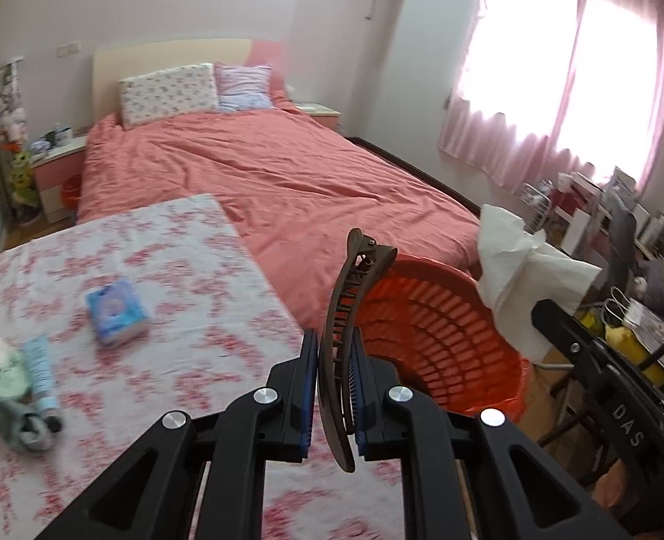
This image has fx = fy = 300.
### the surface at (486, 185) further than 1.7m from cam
Yes.

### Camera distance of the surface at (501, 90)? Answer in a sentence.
I'd estimate 1.80m.

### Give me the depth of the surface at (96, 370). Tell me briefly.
About 0.20m from the camera.

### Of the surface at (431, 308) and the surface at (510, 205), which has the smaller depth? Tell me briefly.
The surface at (431, 308).

